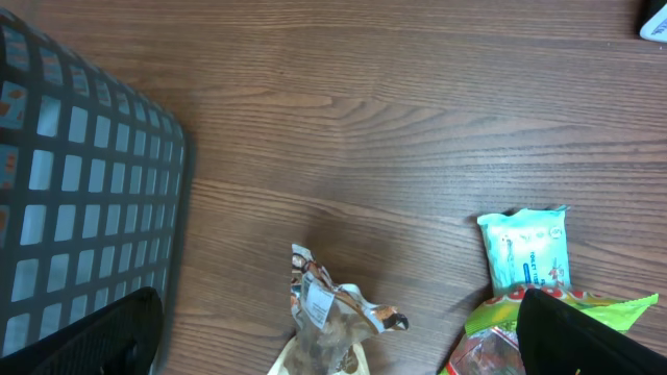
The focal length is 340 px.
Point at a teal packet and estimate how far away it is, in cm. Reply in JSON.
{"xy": [524, 234], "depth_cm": 32.4}
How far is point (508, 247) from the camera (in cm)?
32.8
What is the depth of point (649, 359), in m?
0.06
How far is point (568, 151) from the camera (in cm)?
35.4
